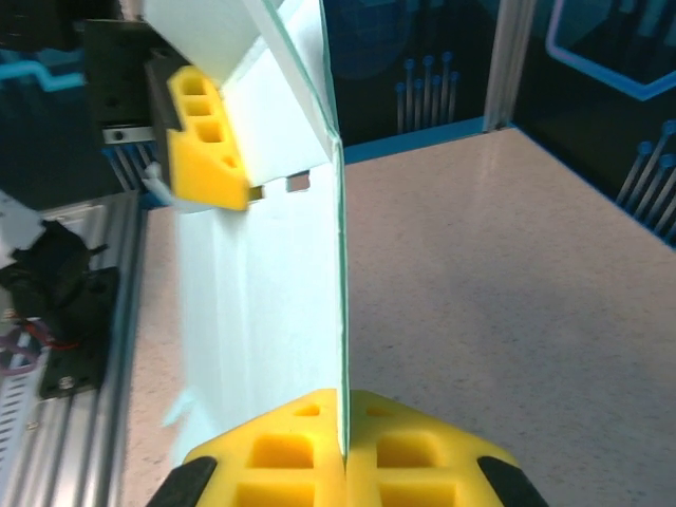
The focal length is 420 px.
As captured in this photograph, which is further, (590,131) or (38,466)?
(590,131)

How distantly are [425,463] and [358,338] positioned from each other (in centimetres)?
42.3

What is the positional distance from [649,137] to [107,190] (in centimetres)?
87.1

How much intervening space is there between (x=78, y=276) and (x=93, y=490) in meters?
0.22

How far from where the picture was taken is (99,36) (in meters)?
0.17

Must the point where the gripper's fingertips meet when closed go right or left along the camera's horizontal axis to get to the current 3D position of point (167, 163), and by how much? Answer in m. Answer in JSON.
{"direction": "left", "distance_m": 0.076}

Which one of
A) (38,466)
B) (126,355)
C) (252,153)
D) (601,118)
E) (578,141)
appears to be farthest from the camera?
(578,141)

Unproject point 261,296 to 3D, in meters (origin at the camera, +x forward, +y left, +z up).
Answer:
(0.158, 0.030, -0.015)

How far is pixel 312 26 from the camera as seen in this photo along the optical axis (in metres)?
0.10

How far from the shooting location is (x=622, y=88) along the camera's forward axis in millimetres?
584

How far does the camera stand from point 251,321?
17.1 centimetres

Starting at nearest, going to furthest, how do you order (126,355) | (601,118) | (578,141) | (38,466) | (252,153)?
1. (252,153)
2. (38,466)
3. (126,355)
4. (601,118)
5. (578,141)

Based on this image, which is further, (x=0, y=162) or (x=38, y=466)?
(x=0, y=162)

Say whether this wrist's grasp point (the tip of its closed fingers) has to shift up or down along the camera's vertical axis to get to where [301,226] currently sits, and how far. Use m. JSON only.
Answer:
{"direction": "up", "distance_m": 0.044}

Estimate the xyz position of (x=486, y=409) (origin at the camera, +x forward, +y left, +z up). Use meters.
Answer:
(0.415, -0.148, -0.153)

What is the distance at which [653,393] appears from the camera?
1.344 ft

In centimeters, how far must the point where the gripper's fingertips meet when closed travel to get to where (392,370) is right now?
37.8

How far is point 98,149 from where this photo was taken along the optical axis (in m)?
0.70

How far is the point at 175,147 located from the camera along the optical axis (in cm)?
16.4

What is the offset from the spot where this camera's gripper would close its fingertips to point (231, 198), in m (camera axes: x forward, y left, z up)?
(0.077, 0.046, 0.059)

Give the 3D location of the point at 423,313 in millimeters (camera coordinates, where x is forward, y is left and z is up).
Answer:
(507, -102, -68)

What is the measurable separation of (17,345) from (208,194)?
1.693 feet

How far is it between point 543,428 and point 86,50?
1.489 ft

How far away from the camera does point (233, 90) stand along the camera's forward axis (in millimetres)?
164

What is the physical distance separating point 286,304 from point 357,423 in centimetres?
6.5

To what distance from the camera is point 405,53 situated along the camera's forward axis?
73.9 centimetres

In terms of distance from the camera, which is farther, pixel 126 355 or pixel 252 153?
pixel 126 355
